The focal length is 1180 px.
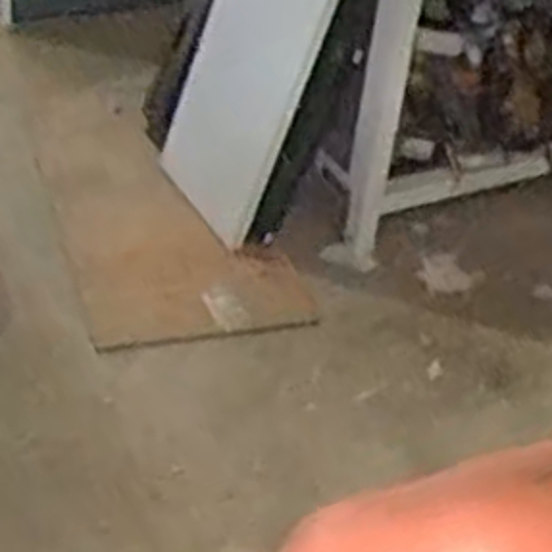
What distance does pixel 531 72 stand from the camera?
2177mm

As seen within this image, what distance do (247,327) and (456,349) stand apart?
1.080 ft

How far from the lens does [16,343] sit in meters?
1.735

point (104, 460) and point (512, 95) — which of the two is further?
point (512, 95)

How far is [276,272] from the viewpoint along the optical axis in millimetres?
1953

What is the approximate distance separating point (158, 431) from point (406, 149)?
0.666 metres

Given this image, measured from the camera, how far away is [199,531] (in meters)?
1.538

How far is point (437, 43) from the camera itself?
2.057m

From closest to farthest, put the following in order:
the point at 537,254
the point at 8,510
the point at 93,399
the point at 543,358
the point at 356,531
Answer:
the point at 356,531
the point at 8,510
the point at 93,399
the point at 543,358
the point at 537,254

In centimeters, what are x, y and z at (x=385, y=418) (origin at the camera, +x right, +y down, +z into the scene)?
(16.2, 21.1, 174.7)

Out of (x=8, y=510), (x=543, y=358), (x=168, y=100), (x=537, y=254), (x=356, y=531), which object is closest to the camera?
(x=356, y=531)

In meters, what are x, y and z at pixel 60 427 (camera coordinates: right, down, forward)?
(-0.299, 0.211, 1.630)

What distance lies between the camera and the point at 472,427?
1770 millimetres

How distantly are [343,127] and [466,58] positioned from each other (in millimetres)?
331

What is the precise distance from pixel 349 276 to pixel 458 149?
11.79 inches

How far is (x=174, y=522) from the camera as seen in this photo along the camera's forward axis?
1544 millimetres

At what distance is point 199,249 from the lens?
203.8cm

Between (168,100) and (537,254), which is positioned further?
(168,100)

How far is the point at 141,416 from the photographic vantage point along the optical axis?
166.7 centimetres

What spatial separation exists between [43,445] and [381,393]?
512 millimetres

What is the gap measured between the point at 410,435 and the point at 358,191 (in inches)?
17.40

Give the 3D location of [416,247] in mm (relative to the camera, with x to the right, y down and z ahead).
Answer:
(237, -48, 2007)

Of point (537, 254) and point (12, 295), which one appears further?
point (537, 254)
